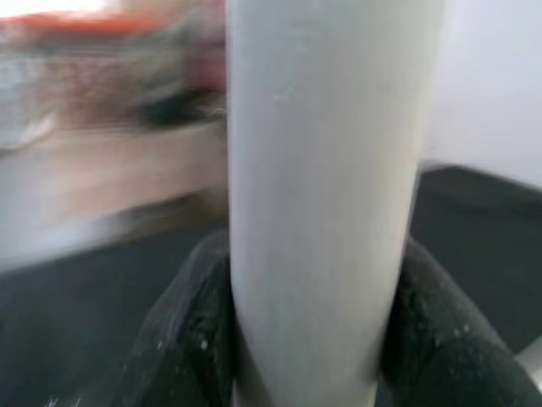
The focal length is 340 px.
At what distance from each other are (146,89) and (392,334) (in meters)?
0.902

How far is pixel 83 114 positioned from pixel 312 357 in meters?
0.937

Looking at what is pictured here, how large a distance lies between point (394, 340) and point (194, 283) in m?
0.041

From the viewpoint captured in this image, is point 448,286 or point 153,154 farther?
point 153,154

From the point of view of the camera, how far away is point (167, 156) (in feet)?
2.941

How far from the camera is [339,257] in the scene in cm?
5.6

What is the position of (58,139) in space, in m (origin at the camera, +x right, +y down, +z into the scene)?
(-0.528, -0.150, 0.854)

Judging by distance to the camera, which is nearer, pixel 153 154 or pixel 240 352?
pixel 240 352

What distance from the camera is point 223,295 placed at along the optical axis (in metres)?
0.065

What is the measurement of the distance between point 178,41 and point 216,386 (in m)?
0.903

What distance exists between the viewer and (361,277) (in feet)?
0.191

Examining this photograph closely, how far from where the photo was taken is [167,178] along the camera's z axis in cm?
91.1

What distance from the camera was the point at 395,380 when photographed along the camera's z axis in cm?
6.8

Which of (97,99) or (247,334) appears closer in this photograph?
(247,334)

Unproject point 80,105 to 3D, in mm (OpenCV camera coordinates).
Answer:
(-463, -229, 836)

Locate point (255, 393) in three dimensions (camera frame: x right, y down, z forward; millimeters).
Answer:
(-3, 39, 70)

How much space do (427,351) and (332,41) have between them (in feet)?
0.176

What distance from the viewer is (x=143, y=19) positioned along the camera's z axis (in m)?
0.814

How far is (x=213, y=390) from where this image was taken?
2.37 inches

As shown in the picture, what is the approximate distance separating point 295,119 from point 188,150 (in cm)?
88.5

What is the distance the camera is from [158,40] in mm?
828
